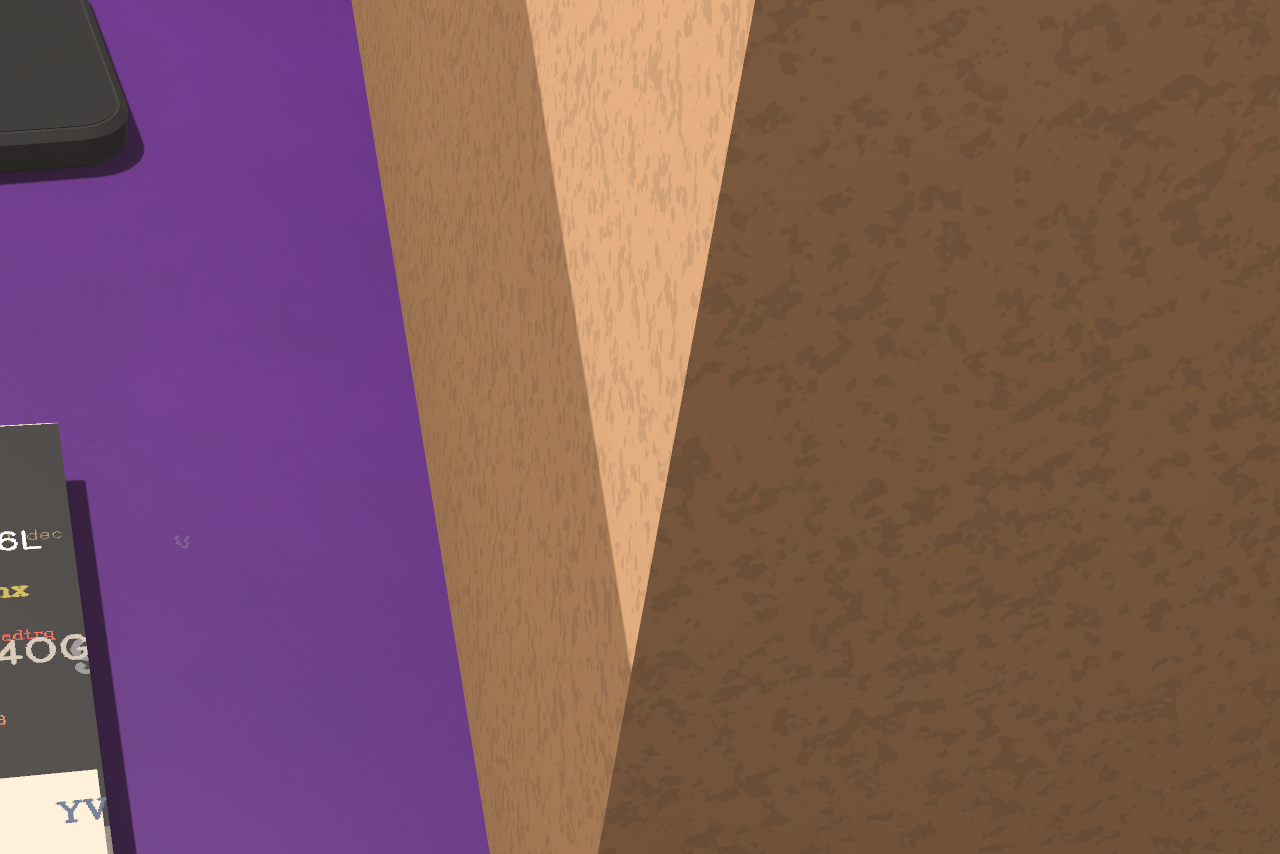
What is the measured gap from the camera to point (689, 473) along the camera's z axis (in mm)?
218

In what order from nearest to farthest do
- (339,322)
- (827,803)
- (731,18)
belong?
(731,18) → (827,803) → (339,322)

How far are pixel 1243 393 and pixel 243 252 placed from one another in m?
0.230

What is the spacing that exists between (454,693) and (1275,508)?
14.0cm

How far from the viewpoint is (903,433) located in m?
0.219

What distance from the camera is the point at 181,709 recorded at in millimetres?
330

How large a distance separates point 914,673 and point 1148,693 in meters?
0.026

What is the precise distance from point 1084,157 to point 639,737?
0.074m

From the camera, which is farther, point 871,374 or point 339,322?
point 339,322

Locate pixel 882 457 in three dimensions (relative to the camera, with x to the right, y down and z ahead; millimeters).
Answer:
(22, 3, 221)

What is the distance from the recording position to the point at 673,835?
0.249m

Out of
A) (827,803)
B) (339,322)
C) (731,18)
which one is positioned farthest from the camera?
(339,322)

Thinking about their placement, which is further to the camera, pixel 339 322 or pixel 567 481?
pixel 339 322

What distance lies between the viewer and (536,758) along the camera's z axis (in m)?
0.283

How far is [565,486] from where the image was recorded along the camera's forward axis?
265 millimetres

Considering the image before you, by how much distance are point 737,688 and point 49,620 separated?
127mm

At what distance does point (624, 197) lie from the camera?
235mm

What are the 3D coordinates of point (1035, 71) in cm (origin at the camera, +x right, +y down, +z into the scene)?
(3.2, -2.9, 19.7)

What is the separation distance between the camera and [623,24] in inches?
9.27

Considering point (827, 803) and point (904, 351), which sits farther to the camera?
point (827, 803)

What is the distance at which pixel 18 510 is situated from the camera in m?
0.343

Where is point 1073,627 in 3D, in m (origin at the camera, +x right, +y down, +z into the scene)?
(0.043, 0.020, 0.239)

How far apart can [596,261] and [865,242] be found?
1.95 inches
